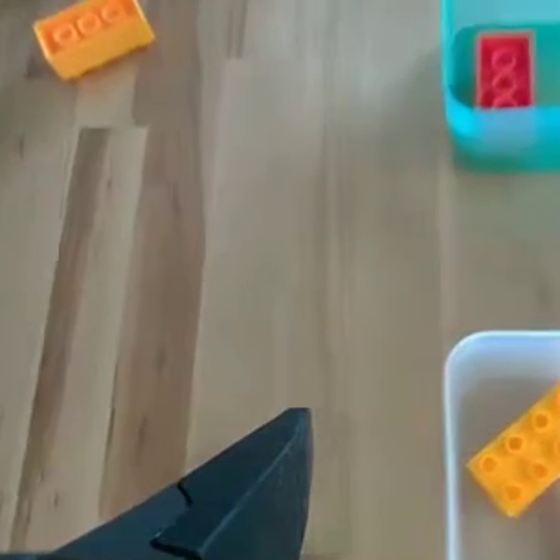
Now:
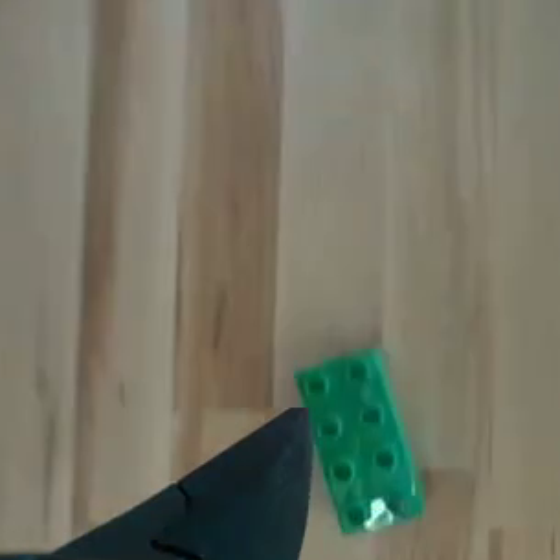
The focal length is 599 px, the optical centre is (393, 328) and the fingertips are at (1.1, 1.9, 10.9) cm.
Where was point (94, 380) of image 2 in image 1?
[34, 490]
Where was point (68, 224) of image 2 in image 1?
[27, 367]
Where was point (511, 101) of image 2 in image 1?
[365, 279]
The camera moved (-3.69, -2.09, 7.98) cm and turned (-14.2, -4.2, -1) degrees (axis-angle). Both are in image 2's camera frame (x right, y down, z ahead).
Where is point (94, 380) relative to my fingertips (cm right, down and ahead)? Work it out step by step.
In image 1: (34, 490)
Lens distortion: small
Corrected for the turn = (34, 490) rotated by (14.2, 4.2, 1) degrees = (100, 329)
Disparity in y = 329 - 380 = -51 px
Pixels from centre = 329 - 328 = 1 px
Depth = (focal length · move down - pixels from centre · move ahead) / disparity = (599 · (-2.09) - 1 · 7.98) / (-51) = (-1251.91 - 7.98) / (-51) = -1259.89 / (-51) = 24.7 cm
Right of the camera = (x - centre x) · depth / focal length = (94 - 393) · 24.7 / 599 = -12.3 cm
Down from the camera = (y - centre y) · depth / focal length = (380 - 328) · 24.7 / 599 = 2.1 cm
Offset = (right, down, depth) - fingertips = (-12.3, 2.1, 24.7) - (1.1, 1.9, 10.9) = (-13.4, 0.2, 13.8) cm
Would the fingertips close on that exact spot? no
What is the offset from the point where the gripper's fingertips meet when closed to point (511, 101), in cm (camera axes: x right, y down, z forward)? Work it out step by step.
In image 1: (365, 279)
Lens distortion: small
Corrected for the turn = (365, 279) rotated by (14.2, 4.2, 1) degrees = (411, 123)
Disparity in x = 411 - 511 = -100 px
Pixels from centre = 411 - 393 = 18 px
Depth = (focal length · move right - pixels from centre · move ahead) / disparity = (599 · (-3.69) - 18 · 7.98) / (-100) = (-2210.31 - 143.64) / (-100) = -2353.95 / (-100) = 23.5 cm
Right of the camera = (x - centre x) · depth / focal length = (511 - 393) · 23.5 / 599 = 4.6 cm
Down from the camera = (y - centre y) · depth / focal length = (101 - 328) · 23.5 / 599 = -8.9 cm
Offset = (right, down, depth) - fingertips = (4.6, -8.9, 23.5) - (1.1, 1.9, 10.9) = (3.5, -10.8, 12.6) cm
Would the fingertips close on that exact spot? no
